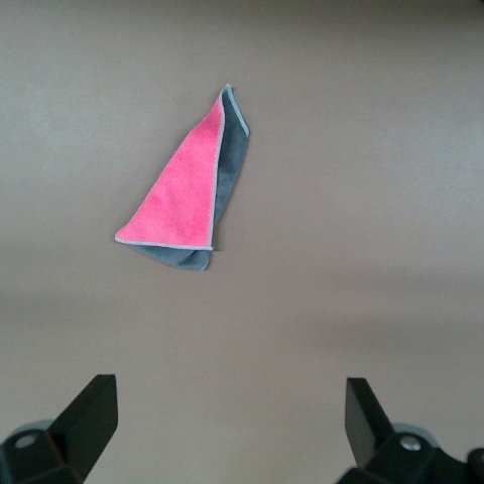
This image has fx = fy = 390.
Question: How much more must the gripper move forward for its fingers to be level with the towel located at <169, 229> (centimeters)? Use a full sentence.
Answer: Along the gripper's pointing direction, the towel located at <169, 229> lies ahead of the fingertips by 38.8 cm.

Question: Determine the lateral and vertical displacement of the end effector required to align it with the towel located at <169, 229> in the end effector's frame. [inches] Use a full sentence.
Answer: The in-plane displacement from the gripper axis to the towel located at <169, 229> amounts to 4.4 in to the left and 1.4 in up.

